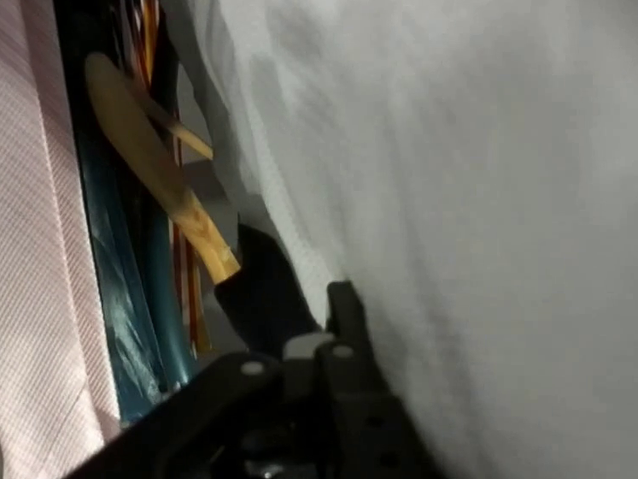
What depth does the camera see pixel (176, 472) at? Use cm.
The distance between the lens and pixel (176, 472) is 9.3 centimetres.
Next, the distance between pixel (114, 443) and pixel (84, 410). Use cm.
The actual distance between pixel (114, 443) and pixel (84, 410) is close to 10.5 centimetres.
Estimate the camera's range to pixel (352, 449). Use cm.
Pixel (352, 449) is at a depth of 9.1 centimetres.
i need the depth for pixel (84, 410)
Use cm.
The distance between the lens and pixel (84, 410) is 19.1 centimetres.
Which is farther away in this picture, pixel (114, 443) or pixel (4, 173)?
Of pixel (114, 443) and pixel (4, 173), the one with the larger depth is pixel (4, 173).
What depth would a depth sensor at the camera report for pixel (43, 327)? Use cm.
The distance between the camera and pixel (43, 327) comes out to 18.7 centimetres.
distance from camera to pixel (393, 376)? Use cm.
From the viewpoint of this photo, pixel (393, 376) is 12.0 centimetres away.
